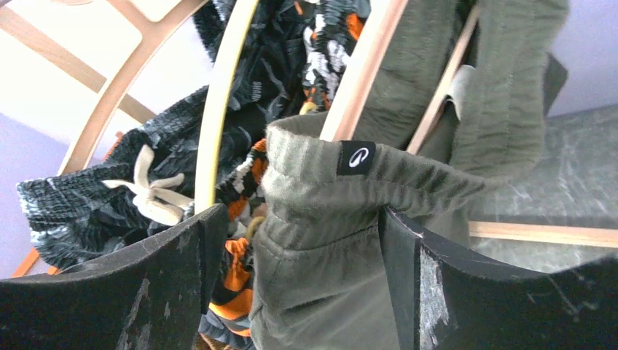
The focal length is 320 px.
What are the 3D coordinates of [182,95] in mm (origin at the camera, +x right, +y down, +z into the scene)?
(-220, -129, 524)

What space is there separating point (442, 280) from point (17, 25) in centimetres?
41.6

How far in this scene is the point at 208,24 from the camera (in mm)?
298

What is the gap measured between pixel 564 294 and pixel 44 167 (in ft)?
2.986

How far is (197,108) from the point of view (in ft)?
0.947

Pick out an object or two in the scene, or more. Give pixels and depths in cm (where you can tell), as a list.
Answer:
- yellow hanger (218, 109)
- wooden hanger (364, 65)
- olive-grey waistband (321, 189): 11.8 cm

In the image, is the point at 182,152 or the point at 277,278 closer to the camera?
the point at 277,278

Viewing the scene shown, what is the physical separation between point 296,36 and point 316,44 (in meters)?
0.126

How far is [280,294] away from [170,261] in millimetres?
51

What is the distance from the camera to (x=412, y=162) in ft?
0.436

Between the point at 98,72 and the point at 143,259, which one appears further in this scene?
the point at 98,72

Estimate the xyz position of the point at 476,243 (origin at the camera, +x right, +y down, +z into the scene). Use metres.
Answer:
(0.273, 0.119, 0.531)

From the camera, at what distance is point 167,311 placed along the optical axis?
3.52 inches

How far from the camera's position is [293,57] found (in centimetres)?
35.7

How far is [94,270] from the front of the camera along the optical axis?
72mm

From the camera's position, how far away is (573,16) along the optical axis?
1.354ft

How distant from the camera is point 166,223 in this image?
0.298 meters

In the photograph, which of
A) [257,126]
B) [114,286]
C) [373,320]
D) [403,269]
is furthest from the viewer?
[257,126]
